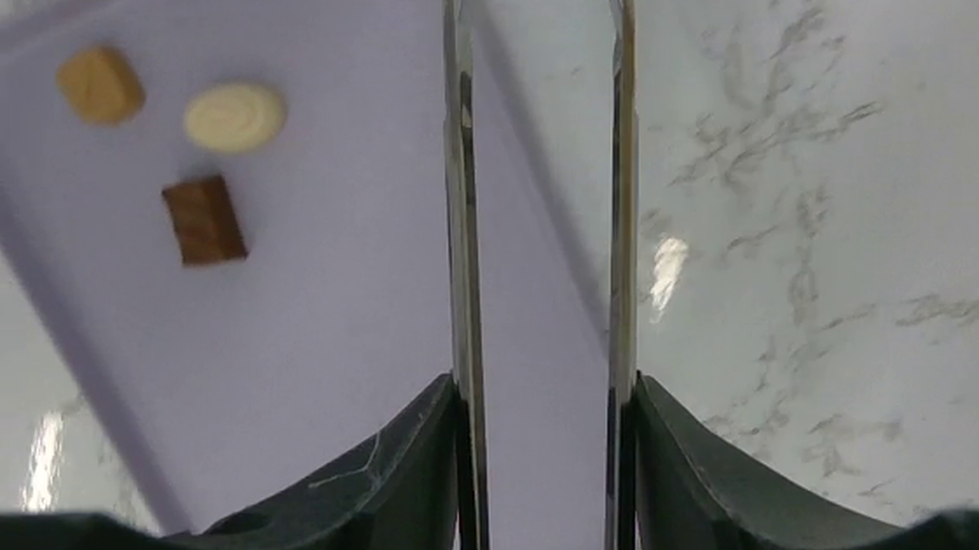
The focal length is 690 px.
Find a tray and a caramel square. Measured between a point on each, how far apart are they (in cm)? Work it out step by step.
Tray: pixel (229, 378), depth ≈ 30.1 cm
Caramel square: pixel (100, 86), depth ≈ 26.5 cm
Gap across the image ≈ 12.3 cm
Depth gap = 30.1 − 26.5 = 3.6 cm
Straight-line distance = √(gap across the image² + depth gap²) = √(12.3² + 3.6²) = 12.8 cm
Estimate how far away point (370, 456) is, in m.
0.098
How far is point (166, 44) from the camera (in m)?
0.268
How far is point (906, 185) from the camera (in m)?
0.264
